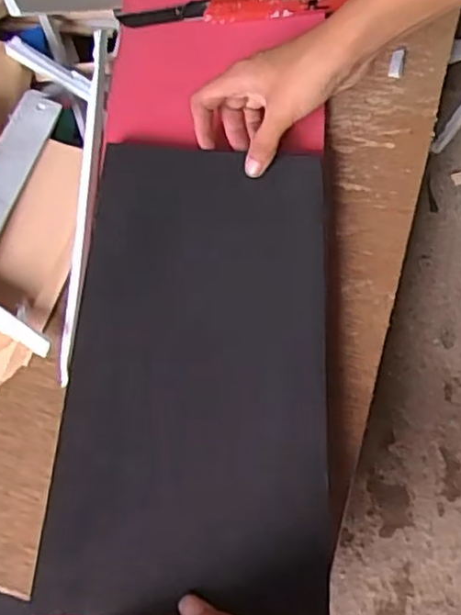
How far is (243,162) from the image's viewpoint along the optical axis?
45.9cm

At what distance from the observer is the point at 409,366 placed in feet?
1.653

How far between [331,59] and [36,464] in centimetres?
30.0

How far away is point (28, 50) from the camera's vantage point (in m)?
0.513

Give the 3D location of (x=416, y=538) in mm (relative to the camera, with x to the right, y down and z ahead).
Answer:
(123, 150, 465)

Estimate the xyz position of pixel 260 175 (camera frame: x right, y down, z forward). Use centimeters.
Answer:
(2.1, -9.1, 45.7)

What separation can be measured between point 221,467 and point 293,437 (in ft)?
0.152

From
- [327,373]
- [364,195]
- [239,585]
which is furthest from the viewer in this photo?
[364,195]

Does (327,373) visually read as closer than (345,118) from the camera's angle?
Yes

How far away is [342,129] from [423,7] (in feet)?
0.475

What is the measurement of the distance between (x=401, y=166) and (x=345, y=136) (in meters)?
0.048

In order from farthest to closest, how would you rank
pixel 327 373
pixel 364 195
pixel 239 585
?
pixel 364 195 > pixel 327 373 > pixel 239 585

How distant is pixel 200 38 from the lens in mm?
533

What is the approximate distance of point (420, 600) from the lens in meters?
0.455

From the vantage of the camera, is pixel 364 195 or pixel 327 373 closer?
pixel 327 373

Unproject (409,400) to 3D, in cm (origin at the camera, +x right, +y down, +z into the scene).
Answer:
(12.9, 6.5, 49.4)

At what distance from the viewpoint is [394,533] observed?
1.531ft

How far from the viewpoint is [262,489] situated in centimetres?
40.6

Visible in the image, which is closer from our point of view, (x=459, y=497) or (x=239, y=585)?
(x=239, y=585)

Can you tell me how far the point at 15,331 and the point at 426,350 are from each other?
29.1cm

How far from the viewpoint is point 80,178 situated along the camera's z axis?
1.611 feet

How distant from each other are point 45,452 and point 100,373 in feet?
0.182

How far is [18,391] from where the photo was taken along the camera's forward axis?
43.8cm
